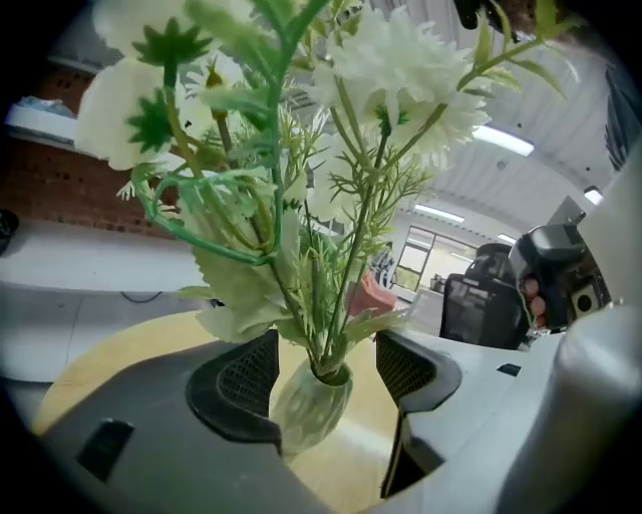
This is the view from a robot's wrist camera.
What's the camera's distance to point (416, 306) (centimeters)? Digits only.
112.4
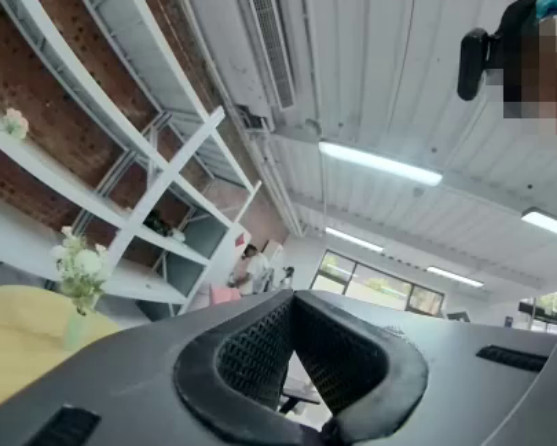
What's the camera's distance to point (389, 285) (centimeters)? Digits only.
509.5
